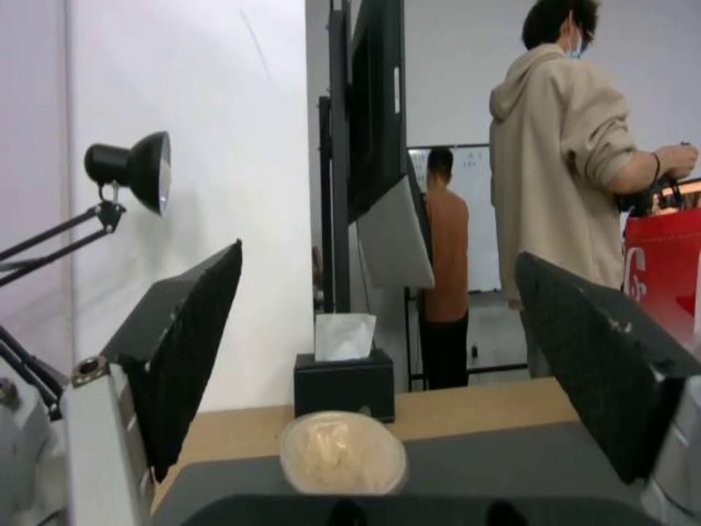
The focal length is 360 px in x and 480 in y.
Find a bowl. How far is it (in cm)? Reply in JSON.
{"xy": [342, 452], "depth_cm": 51.1}
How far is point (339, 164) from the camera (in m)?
1.014
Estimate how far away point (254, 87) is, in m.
0.852
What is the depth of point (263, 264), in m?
0.855
